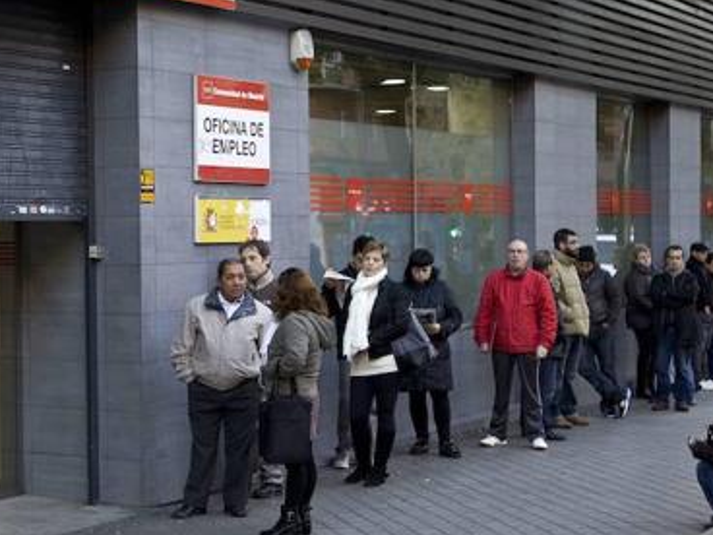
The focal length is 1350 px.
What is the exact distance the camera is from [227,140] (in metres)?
9.79

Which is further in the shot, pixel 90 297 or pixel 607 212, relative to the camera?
pixel 607 212

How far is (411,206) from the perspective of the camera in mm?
12892

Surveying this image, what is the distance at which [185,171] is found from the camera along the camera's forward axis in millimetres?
9425

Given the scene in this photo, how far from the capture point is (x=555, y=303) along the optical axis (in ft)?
40.1

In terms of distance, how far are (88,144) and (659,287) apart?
7.35 m

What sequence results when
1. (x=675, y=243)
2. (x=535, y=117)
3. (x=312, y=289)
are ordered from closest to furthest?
(x=312, y=289) → (x=535, y=117) → (x=675, y=243)

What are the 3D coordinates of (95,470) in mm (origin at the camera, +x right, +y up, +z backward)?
(-1804, -1404, -9282)

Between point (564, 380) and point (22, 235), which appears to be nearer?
point (22, 235)

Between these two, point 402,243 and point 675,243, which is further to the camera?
point 675,243

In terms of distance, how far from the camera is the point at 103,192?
30.2 feet

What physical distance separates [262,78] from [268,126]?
14.7 inches

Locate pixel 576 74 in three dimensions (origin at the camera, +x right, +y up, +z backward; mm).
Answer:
(2432, 2138, -15097)

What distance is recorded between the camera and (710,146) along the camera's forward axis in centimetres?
2010

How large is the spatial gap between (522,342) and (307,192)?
2.39 m

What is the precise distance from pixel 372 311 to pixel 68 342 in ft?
7.32

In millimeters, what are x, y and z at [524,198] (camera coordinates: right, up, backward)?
(1789, 738, -14581)

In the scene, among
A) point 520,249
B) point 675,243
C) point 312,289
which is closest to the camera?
point 312,289

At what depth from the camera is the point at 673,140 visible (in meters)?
17.9

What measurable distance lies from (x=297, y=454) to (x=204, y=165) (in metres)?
2.46

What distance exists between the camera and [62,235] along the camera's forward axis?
30.6 ft

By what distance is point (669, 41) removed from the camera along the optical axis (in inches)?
687

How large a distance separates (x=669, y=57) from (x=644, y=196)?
1848 mm
